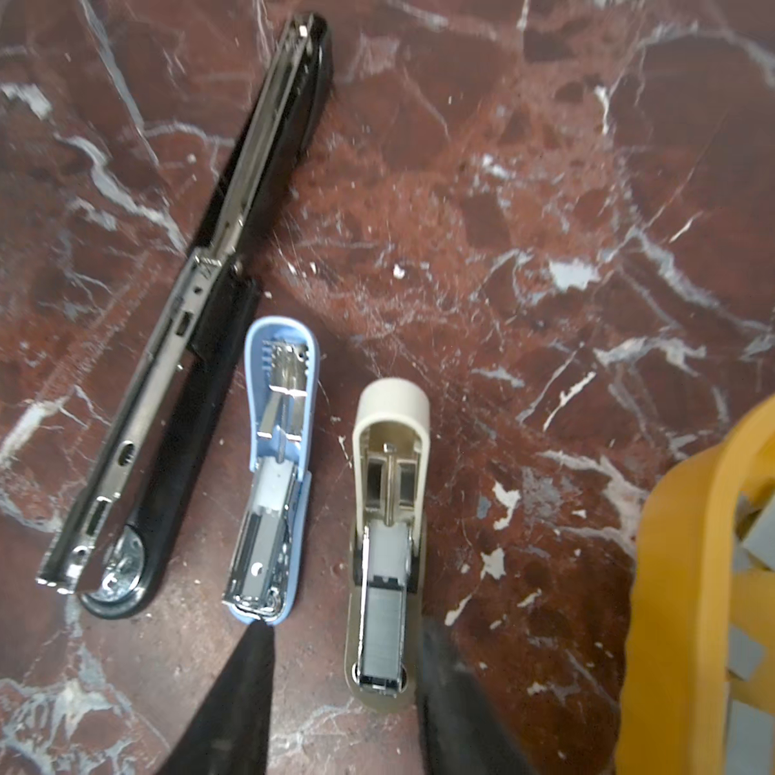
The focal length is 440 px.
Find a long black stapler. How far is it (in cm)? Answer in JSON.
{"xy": [108, 555], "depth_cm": 16.4}
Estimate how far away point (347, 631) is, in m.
0.162
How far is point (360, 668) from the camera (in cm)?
15.2
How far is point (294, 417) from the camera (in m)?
0.174
